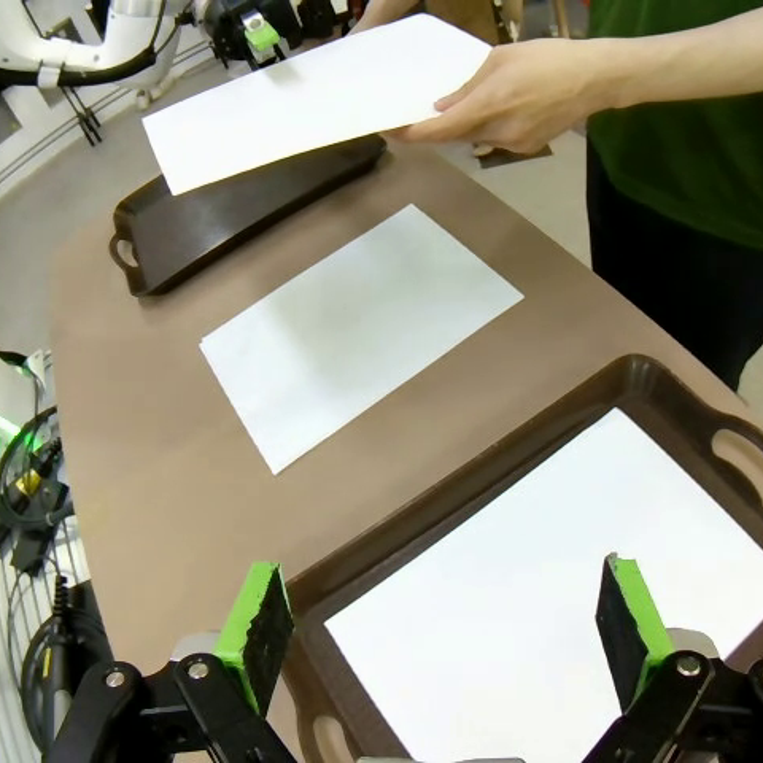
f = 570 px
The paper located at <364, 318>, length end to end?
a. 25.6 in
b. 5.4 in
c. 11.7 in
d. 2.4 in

c

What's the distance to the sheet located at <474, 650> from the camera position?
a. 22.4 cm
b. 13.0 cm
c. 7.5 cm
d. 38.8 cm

d

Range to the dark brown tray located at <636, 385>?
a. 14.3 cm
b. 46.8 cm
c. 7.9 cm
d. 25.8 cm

b

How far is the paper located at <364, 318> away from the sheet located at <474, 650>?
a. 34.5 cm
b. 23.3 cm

a

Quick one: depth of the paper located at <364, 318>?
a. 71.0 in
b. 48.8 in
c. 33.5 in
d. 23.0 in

d

